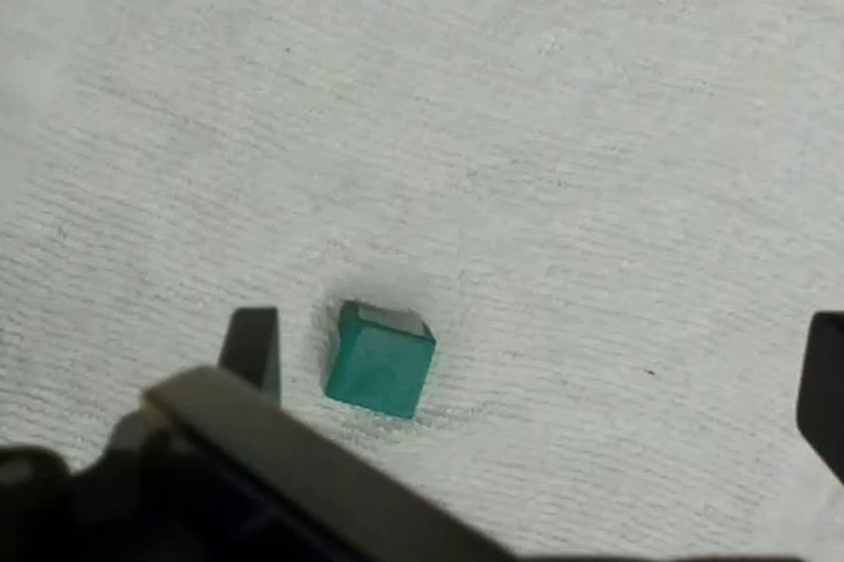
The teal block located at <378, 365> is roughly thirty-six millimetres across.
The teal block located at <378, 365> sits three hundred sixty-two millimetres from the camera.
